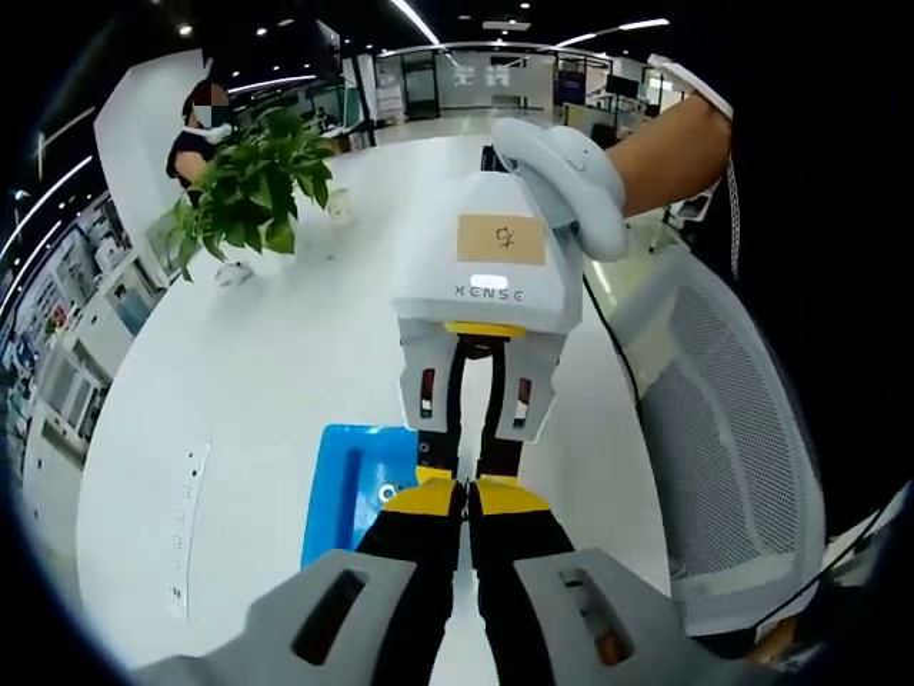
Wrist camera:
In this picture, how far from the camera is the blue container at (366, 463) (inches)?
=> Approximately 11.5 in
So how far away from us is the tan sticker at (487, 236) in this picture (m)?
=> Approximately 0.084 m
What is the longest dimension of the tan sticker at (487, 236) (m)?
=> Approximately 0.025 m
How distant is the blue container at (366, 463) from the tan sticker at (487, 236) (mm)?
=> Approximately 284 mm
